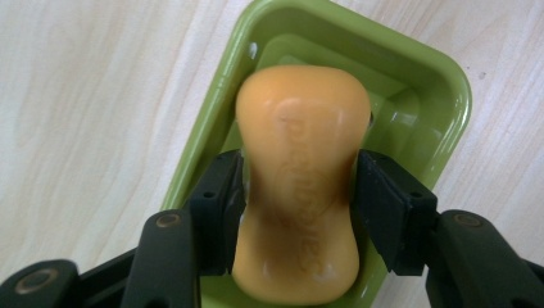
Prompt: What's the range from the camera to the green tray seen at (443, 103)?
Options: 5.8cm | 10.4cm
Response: 10.4cm

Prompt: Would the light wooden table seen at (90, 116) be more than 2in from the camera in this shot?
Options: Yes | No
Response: Yes

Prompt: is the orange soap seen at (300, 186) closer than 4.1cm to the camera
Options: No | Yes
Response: No

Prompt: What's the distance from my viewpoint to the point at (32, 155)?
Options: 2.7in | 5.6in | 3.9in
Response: 5.6in

